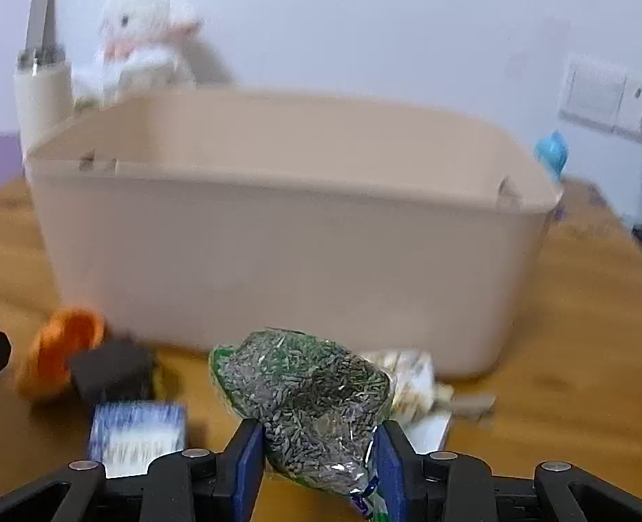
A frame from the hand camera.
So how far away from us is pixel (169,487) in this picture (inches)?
3.2 inches

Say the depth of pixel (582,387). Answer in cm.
28.5 centimetres

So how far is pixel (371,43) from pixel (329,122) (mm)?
316 millimetres

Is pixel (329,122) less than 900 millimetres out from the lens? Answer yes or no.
yes

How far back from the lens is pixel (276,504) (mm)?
205 millimetres

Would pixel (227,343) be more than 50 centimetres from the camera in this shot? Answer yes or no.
no

